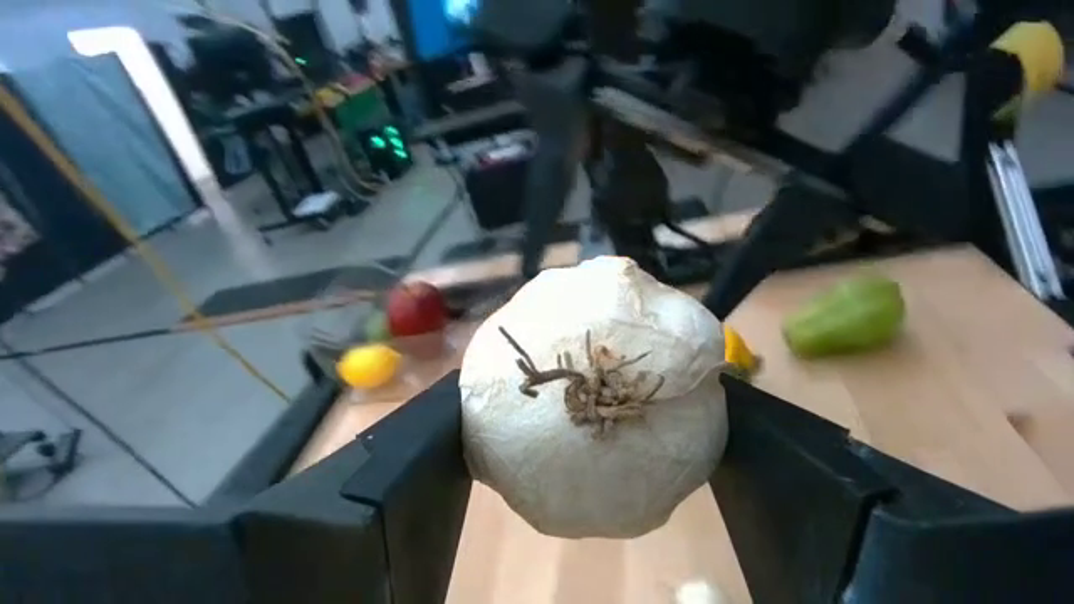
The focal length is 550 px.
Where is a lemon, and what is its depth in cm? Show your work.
Pixel: (366, 366)
Opposite edges: (368, 346), (368, 388)
Apparent size = 388 − 346 = 42 px
True size ≈ 4.9 cm
Distance = focal length × true size ÷ apparent size = 550 × 4.9 ÷ 42 = 64.2 cm
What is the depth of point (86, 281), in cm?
475.5
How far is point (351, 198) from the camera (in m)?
4.57
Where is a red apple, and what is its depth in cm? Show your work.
Pixel: (415, 299)
Opposite edges: (386, 311), (445, 305)
Apparent size = √((445 − 386)² + (311 − 305)²) = 59 px
True size ≈ 6.8 cm
Distance = focal length × true size ÷ apparent size = 550 × 6.8 ÷ 59 = 63.4 cm
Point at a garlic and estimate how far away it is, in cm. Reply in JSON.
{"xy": [594, 411], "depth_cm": 8.4}
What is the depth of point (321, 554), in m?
0.04
